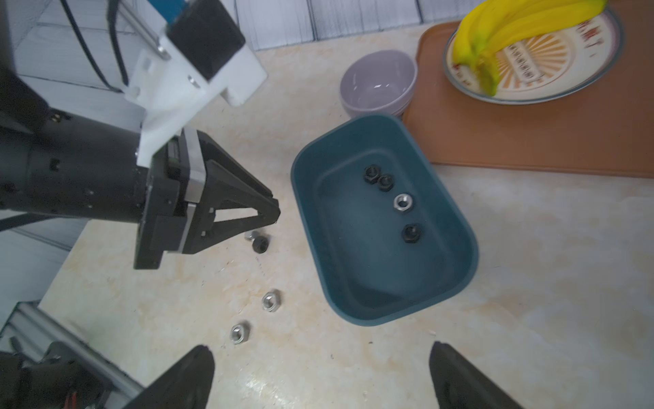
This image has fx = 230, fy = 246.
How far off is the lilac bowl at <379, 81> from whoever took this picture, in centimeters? approx. 38.3 centimeters
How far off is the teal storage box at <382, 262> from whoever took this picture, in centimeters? approx. 29.8 centimeters
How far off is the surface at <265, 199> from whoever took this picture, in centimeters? approx. 18.5 centimeters
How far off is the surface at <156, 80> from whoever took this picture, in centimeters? approx. 12.1 centimeters
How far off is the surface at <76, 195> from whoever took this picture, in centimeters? approx. 11.9 centimeters
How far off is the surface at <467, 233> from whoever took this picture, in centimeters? approx. 22.8 centimeters
